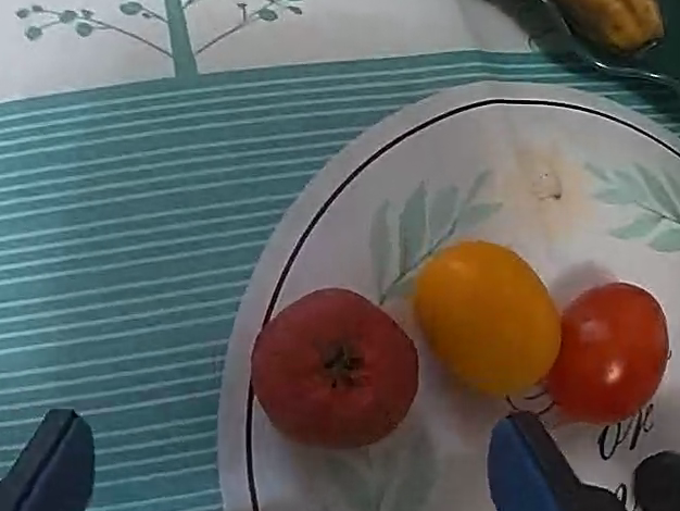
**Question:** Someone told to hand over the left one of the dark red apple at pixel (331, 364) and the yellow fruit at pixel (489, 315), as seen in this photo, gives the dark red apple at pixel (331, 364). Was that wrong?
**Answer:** No

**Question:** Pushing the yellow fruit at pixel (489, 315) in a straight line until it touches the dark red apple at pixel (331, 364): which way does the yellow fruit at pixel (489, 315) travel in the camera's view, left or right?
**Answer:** Left

